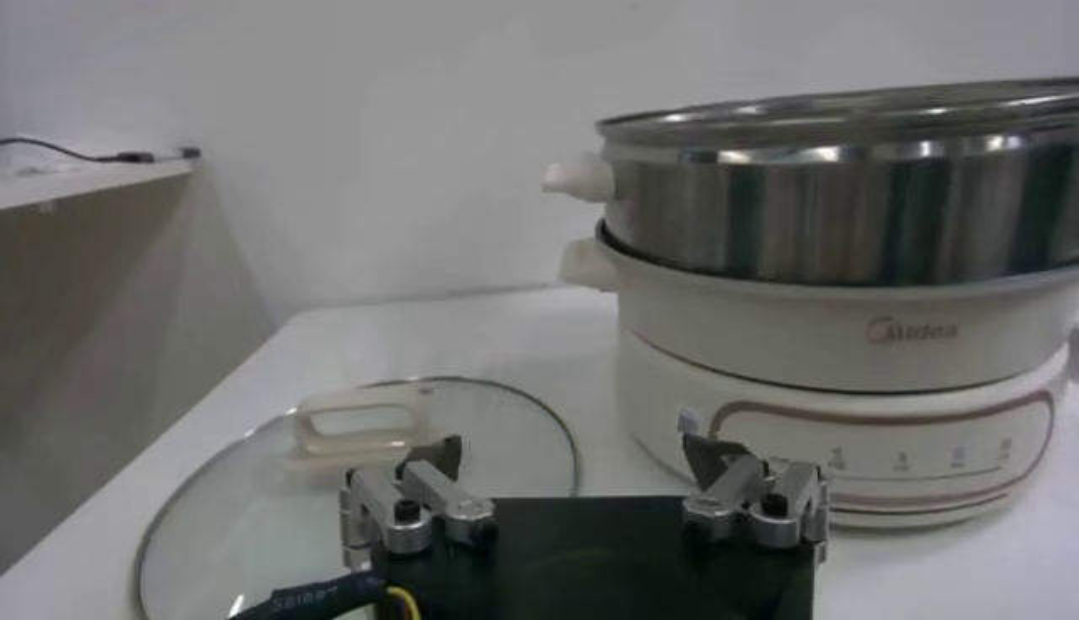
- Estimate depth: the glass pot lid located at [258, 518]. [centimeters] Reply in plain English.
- The camera sees the glass pot lid located at [258, 518] at a depth of 36.0 cm.
